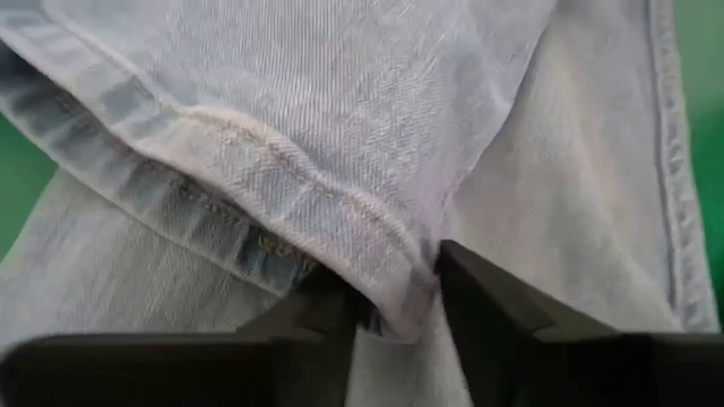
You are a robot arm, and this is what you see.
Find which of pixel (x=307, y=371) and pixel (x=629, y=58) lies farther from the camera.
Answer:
pixel (x=629, y=58)
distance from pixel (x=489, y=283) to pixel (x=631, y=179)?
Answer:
0.134 m
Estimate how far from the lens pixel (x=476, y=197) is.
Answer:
0.139 m
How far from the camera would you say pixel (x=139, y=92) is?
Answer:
0.100 m
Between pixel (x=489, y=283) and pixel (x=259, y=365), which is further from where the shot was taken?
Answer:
pixel (x=489, y=283)
